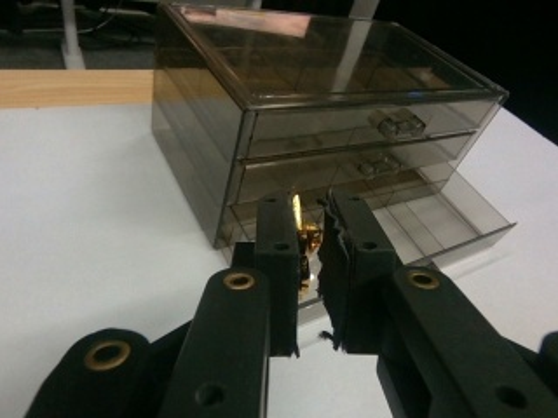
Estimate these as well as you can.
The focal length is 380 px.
> Estimate, in the real 3D scene, the distance from point x=449, y=255 to point x=56, y=309.
25 centimetres
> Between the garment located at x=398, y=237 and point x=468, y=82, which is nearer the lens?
no garment visible
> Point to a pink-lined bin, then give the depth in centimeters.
not in the image
> If I'm looking through this camera, how far away is point x=114, y=100?
36 centimetres
> In terms of distance from the camera, does point x=117, y=75 exceed the open drawer located at x=443, y=216? Answer yes or no.
yes
